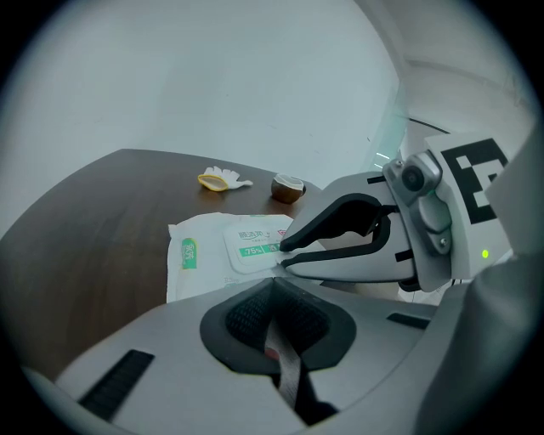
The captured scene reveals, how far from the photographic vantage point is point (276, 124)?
0.643 metres

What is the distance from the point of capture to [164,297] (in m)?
0.090

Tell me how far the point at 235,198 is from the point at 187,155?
1.382 feet

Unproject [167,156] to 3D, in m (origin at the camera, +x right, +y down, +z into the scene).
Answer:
(-0.429, -0.242, 0.399)

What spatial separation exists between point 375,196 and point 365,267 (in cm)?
5.7

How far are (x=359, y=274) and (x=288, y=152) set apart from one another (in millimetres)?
850

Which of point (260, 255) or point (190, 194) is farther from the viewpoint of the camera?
point (190, 194)

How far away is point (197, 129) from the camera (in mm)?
483

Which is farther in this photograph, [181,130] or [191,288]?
[181,130]

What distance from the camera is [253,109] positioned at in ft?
1.779

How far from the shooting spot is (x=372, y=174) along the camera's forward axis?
9.6 centimetres

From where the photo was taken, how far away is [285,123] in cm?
66.1

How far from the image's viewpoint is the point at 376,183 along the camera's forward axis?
0.300ft

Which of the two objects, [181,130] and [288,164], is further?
[288,164]

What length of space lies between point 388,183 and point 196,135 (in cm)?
71.6

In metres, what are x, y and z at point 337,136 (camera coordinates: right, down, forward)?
(0.514, -0.661, 0.888)

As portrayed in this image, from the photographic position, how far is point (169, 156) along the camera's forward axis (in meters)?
0.410

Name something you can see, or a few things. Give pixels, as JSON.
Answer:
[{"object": "lid", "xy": [252, 243]}]
